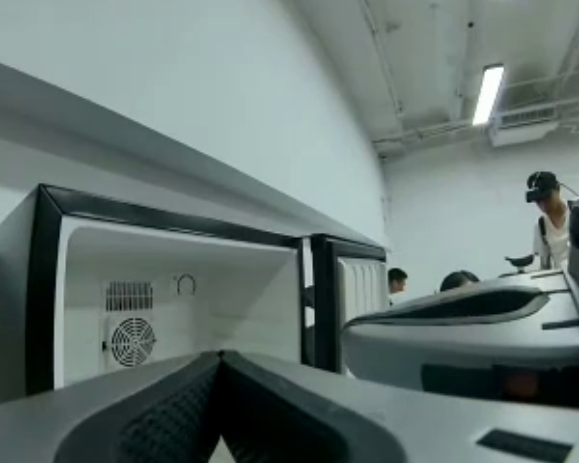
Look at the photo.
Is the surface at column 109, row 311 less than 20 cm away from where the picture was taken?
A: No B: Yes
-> A
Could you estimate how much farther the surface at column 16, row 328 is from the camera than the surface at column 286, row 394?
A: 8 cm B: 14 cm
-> A
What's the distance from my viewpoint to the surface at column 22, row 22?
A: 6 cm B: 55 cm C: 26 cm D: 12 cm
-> C
